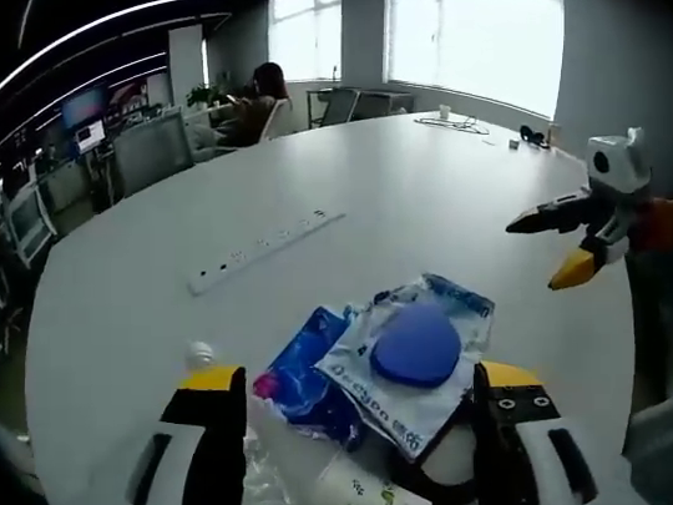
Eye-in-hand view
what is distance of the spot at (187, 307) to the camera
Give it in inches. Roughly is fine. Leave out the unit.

12

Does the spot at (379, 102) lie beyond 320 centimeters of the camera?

no

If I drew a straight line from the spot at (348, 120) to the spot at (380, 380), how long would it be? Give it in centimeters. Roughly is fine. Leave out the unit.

125

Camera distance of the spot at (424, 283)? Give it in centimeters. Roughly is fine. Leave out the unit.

31

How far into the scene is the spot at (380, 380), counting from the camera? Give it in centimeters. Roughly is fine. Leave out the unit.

20

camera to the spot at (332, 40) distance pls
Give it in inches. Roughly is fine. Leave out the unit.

102

